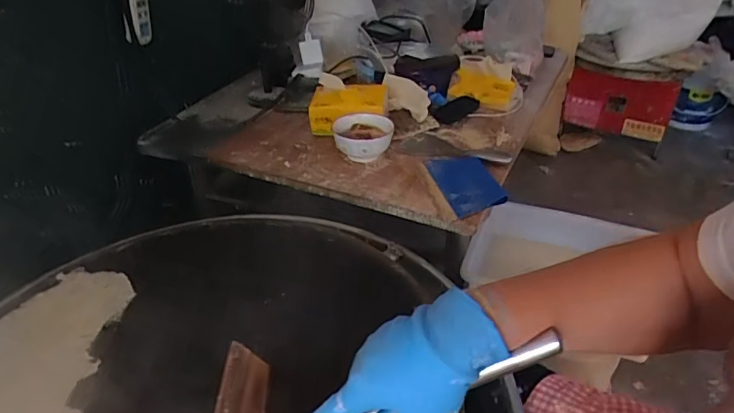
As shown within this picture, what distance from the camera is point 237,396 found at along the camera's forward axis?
0.477m

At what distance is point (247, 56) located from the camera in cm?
143.8

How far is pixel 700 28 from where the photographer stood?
1668mm

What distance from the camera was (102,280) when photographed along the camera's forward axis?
69.2 centimetres

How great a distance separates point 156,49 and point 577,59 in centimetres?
138.4

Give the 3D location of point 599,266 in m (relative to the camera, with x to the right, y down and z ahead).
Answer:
(0.177, 0.046, 0.382)

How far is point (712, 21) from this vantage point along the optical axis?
1.661 metres

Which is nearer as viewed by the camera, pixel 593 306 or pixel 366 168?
pixel 593 306

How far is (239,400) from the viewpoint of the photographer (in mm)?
477

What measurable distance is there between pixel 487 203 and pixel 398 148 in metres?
0.265

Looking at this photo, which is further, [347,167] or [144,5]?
[144,5]

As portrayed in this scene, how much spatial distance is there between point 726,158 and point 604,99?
21.20 inches

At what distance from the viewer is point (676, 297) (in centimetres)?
35.4

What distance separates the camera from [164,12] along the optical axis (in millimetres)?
1355

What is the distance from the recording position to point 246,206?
1.271 meters

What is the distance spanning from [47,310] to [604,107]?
1857mm

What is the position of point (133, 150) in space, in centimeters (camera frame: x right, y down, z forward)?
(-57.6, -13.8, 123.4)

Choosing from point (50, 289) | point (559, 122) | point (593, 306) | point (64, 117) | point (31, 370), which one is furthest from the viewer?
point (559, 122)

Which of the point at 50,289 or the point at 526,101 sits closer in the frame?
the point at 50,289

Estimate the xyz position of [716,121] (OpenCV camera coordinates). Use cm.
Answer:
(139.6, -33.9, 200.0)

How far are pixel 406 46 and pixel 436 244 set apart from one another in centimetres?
68.2

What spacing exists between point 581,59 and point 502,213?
1.055 m

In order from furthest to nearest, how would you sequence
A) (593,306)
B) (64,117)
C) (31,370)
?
1. (64,117)
2. (31,370)
3. (593,306)
